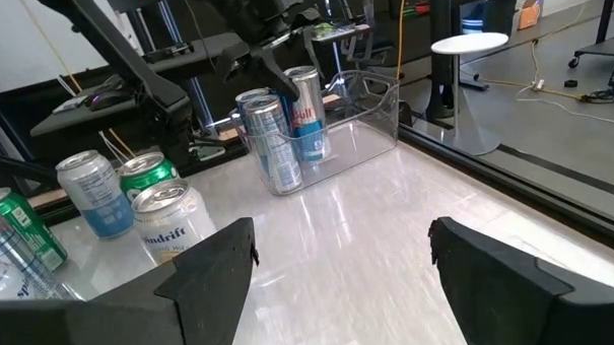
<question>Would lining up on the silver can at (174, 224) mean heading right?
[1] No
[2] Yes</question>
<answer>[1]</answer>
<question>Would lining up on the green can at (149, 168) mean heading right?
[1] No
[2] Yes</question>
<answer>[1]</answer>
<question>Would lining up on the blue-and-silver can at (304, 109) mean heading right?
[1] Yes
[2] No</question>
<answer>[2]</answer>
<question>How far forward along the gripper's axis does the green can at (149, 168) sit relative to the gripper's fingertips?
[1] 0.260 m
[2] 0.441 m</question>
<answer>[1]</answer>
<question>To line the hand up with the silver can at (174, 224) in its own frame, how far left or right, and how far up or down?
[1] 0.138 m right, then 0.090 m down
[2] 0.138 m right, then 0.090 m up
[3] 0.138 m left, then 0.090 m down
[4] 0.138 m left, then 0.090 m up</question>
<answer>[3]</answer>
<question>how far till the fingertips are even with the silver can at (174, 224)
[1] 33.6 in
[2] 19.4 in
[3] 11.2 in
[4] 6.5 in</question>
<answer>[4]</answer>
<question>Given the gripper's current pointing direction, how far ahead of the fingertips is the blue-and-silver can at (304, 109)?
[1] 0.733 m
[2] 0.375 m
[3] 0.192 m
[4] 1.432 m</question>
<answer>[2]</answer>
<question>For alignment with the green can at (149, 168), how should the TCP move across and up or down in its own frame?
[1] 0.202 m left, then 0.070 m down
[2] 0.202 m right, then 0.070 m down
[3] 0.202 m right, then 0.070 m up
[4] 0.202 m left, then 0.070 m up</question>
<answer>[1]</answer>
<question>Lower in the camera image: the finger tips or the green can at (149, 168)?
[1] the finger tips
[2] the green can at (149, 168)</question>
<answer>[1]</answer>
